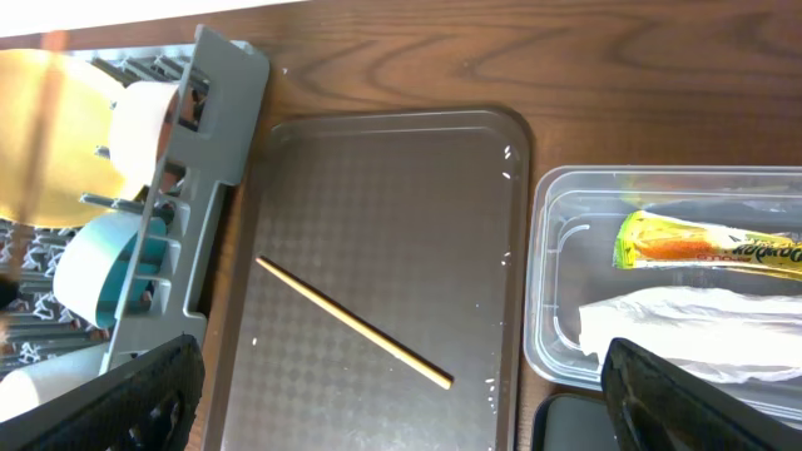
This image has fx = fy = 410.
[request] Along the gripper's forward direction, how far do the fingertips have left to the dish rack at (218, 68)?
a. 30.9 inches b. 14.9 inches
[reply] b
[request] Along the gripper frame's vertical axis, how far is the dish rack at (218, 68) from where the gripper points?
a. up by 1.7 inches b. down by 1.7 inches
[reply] a
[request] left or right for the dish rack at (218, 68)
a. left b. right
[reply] a
